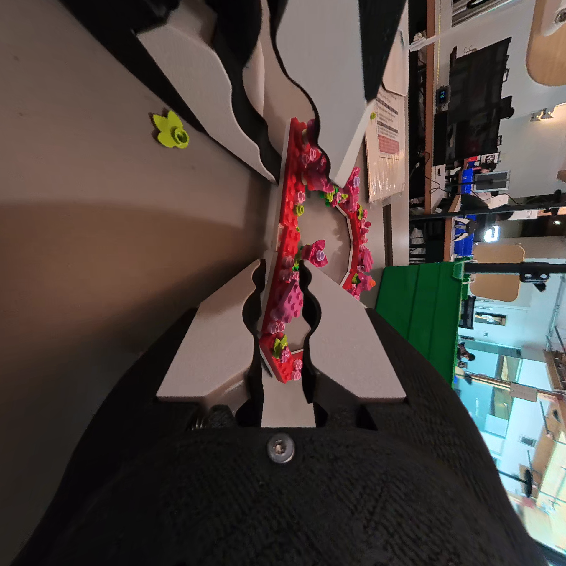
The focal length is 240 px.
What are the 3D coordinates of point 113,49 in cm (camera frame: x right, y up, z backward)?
(-5.9, 8.2, -8.3)

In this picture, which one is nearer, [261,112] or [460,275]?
[261,112]

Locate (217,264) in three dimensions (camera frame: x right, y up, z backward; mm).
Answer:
(-36, 10, -129)

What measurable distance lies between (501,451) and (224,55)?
24.157 ft

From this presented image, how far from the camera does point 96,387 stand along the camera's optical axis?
3.54 inches

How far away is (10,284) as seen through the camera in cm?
7.1

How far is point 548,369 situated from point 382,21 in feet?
24.664

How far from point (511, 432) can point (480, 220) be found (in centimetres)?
486.2

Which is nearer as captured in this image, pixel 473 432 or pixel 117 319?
pixel 473 432

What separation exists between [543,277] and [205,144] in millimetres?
593

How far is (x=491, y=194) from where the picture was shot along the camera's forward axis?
11.598 ft

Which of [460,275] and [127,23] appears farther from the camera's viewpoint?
[460,275]

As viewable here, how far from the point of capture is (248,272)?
4.66 inches

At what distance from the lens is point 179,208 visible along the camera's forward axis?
0.111 metres

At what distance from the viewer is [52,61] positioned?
0.075 meters

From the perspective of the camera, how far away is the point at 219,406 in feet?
0.200

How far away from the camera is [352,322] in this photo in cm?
8.8
